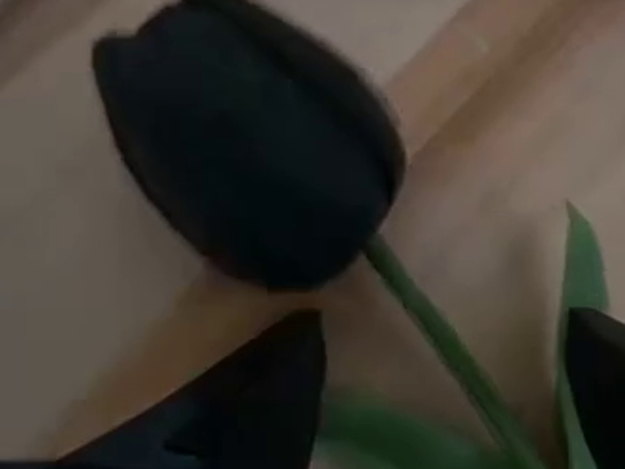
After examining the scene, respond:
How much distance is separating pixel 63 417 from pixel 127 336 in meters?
0.016

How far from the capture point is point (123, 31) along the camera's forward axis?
107 mm

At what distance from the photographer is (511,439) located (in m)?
0.108

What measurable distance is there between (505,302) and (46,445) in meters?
0.085

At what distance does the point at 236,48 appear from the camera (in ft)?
0.276

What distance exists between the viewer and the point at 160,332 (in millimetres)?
108

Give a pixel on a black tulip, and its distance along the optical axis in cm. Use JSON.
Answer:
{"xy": [247, 132], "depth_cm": 8.4}

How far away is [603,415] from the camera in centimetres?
8.6

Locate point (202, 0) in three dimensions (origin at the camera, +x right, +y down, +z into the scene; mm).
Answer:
(-15, -32, 87)

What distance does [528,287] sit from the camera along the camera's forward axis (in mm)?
118

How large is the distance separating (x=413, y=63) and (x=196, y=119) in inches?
1.95

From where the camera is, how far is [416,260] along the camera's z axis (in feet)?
0.376

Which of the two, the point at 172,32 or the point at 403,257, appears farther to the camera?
the point at 403,257

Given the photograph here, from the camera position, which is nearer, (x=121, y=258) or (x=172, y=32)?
(x=172, y=32)

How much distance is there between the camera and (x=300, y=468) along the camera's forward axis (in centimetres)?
9.7

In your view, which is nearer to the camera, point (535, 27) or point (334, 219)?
point (334, 219)

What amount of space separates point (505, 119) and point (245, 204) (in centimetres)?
6.0

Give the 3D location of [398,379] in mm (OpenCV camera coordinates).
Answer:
(16, 26, 109)
